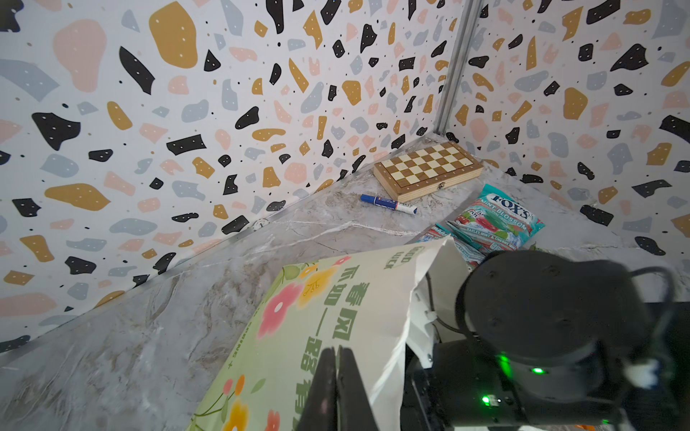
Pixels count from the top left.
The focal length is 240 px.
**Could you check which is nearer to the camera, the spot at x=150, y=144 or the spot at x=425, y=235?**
the spot at x=150, y=144

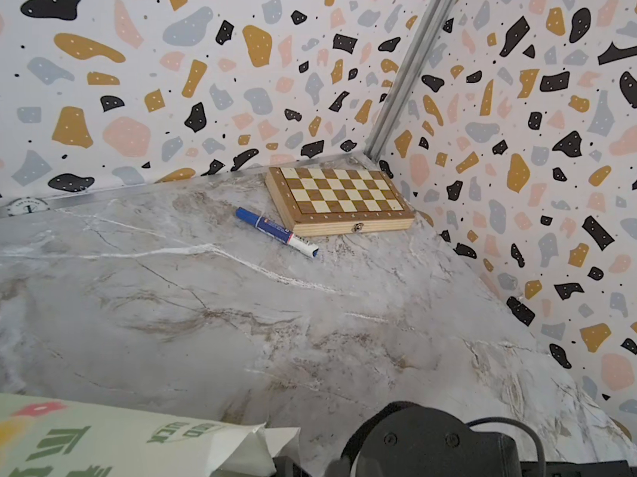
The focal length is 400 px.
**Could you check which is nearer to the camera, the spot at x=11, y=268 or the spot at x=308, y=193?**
the spot at x=11, y=268

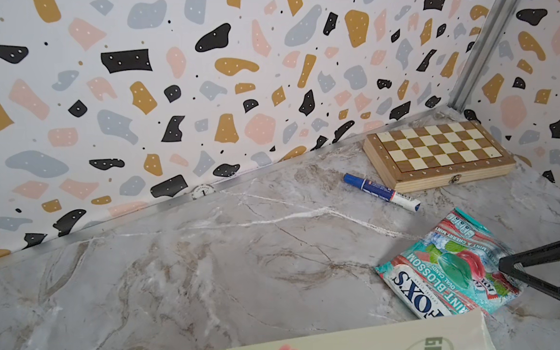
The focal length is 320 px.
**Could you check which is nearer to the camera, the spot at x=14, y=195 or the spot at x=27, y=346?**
the spot at x=27, y=346

